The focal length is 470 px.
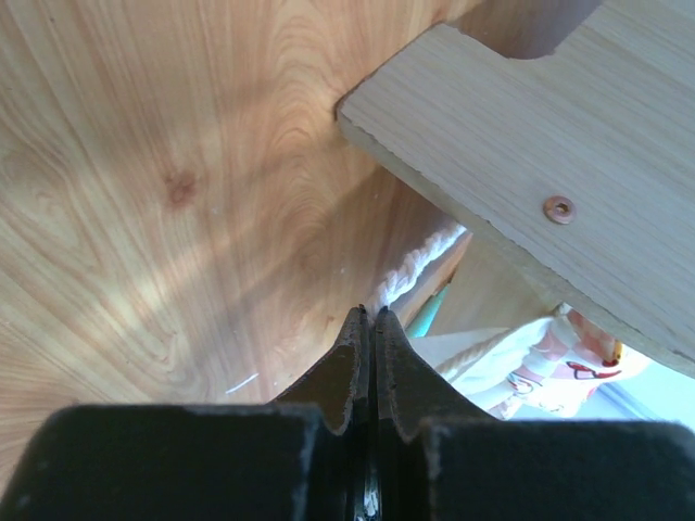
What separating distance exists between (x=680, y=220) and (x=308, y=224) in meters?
0.17

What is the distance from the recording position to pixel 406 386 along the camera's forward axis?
0.09 metres

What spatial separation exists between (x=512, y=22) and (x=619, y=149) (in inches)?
5.82

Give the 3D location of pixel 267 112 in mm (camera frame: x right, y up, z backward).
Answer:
(-28, 52, -167)

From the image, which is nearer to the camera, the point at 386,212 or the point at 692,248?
the point at 692,248

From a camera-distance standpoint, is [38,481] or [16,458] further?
[16,458]

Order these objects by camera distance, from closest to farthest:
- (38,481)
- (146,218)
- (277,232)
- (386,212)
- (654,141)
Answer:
(38,481) < (146,218) < (654,141) < (277,232) < (386,212)

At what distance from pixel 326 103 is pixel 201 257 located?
0.263ft

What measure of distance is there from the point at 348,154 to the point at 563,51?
110 mm

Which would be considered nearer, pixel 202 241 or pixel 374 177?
pixel 202 241

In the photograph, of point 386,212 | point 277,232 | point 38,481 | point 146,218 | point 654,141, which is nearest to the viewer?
point 38,481

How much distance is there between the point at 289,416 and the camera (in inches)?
1.34

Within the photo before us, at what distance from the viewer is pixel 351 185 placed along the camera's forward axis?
0.856ft

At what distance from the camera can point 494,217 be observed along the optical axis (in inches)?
6.74

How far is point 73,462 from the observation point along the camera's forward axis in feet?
0.11

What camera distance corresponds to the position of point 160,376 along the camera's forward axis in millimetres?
232

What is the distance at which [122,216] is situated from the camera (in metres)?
0.15

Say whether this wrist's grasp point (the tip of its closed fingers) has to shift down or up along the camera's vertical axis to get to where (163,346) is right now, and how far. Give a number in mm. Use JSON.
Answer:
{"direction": "down", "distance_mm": 20}

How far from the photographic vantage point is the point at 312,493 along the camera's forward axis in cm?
3.5

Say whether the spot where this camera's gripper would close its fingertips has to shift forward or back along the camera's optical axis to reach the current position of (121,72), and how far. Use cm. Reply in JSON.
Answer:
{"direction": "back", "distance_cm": 3.3}

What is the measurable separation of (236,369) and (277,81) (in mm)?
202

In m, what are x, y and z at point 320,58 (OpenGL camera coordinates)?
(-0.009, 0.073, -0.170)

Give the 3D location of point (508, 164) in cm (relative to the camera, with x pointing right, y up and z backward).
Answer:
(6.4, 3.8, -18.1)

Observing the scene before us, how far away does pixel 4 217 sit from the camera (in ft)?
0.39

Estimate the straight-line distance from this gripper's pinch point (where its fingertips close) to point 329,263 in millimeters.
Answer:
167

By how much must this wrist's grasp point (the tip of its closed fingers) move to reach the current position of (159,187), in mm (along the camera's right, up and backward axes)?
(-67, 42, -1)

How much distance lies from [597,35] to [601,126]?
0.184 feet
